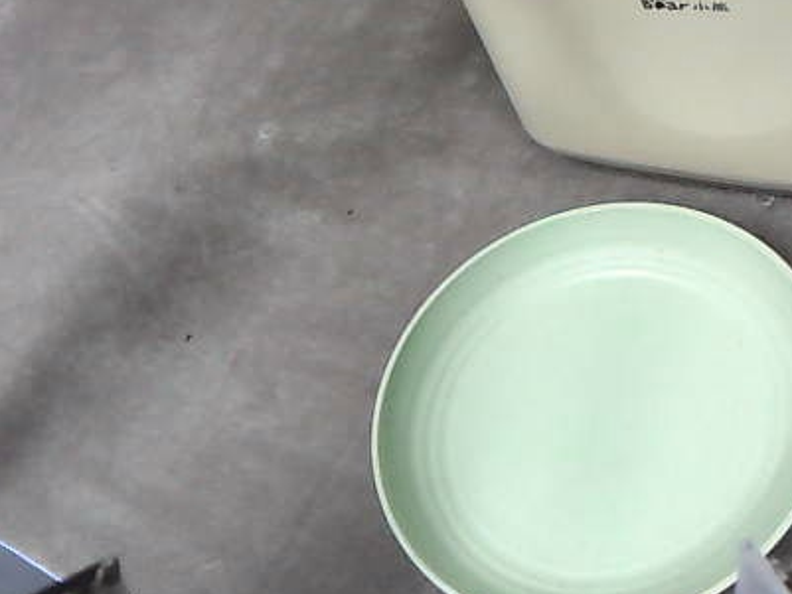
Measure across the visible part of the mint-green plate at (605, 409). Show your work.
Physical size ~ 19.4 cm
Edges: (427, 573), (780, 261)
Apparent size = sqrt((780 - 427)**2 + (573 - 261)**2) = 471 px
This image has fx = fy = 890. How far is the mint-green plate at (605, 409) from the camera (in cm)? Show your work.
Distance from the camera = focal length * physical size / apparent size = 890 * 19.4 / 471 = 36.7 cm
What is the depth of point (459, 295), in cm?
42.4
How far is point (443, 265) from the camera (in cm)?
46.5
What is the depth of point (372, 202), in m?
0.51
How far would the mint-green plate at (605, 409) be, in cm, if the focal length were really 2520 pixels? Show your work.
Distance from the camera = focal length * physical size / apparent size = 2520 * 19.4 / 471 = 103.8 cm
